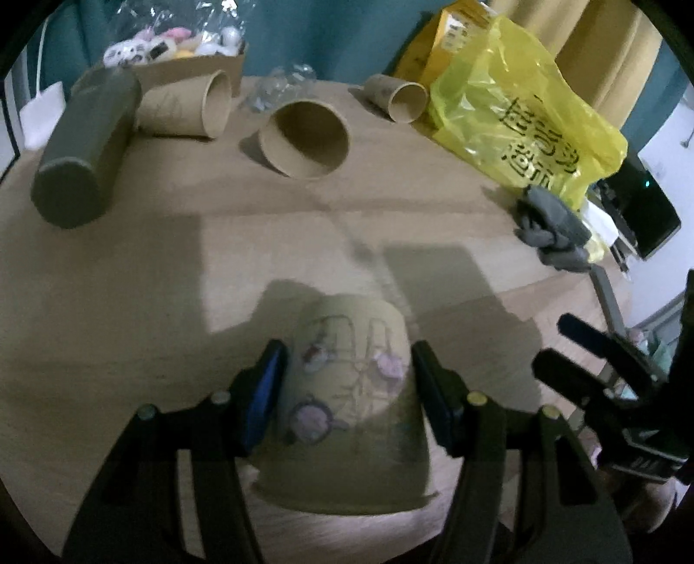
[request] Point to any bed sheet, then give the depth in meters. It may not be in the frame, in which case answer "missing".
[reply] missing
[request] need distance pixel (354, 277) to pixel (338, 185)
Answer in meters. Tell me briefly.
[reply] It comes to 0.093m.
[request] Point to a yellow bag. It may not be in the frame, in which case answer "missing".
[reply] (521, 117)
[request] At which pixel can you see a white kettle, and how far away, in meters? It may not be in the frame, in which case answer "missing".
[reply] missing
